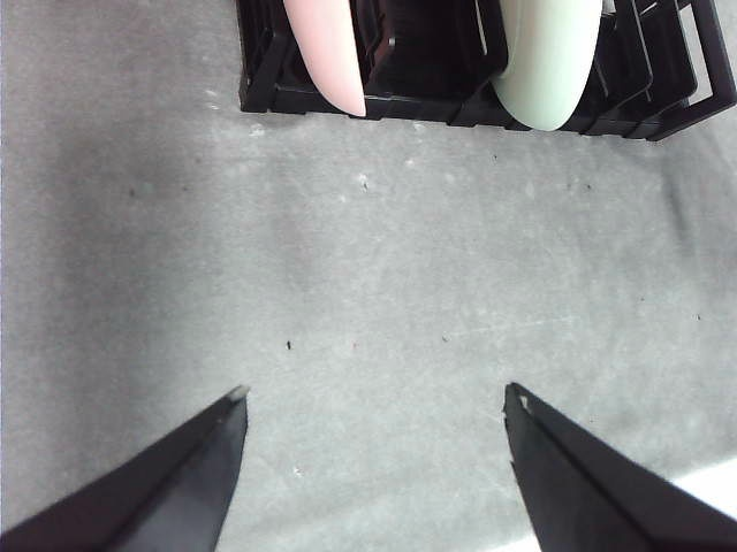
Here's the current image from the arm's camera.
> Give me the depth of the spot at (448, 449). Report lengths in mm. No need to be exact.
352
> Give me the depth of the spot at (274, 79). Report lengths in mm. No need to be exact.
307
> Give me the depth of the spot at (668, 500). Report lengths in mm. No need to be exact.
75
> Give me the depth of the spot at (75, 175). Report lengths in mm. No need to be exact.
285
